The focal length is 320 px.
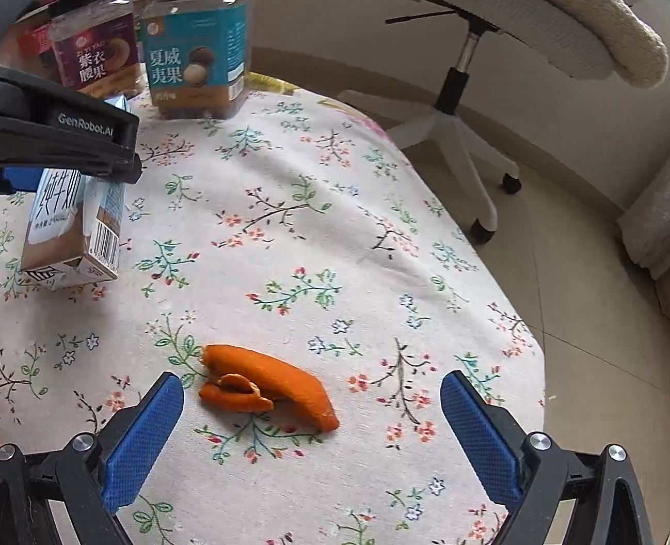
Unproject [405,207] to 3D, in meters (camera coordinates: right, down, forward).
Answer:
(0.065, -0.059, 0.284)

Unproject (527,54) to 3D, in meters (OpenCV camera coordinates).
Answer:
(0.652, -0.727, 0.723)

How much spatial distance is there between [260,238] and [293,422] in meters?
0.12

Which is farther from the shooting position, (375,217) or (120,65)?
(120,65)

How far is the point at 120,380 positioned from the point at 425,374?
0.17m

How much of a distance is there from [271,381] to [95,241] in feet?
0.34

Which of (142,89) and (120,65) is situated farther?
(142,89)

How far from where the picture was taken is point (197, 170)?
0.22 metres

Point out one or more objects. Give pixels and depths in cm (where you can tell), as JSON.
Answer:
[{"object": "office chair", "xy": [494, 27]}, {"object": "carton", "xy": [73, 229], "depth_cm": 10.8}, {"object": "orange peel", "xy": [265, 387], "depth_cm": 13.1}, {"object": "floral tablecloth", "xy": [365, 259], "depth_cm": 20.6}]

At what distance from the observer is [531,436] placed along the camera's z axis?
66mm

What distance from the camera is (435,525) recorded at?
0.384ft

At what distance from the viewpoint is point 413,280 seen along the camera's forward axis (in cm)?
20.1

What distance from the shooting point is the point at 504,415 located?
3.11 inches

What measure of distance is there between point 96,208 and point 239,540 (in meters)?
0.17

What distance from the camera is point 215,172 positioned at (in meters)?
0.22

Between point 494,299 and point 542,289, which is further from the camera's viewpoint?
point 542,289

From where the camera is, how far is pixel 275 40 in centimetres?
93.4

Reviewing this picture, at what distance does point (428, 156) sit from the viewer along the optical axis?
2.608 ft
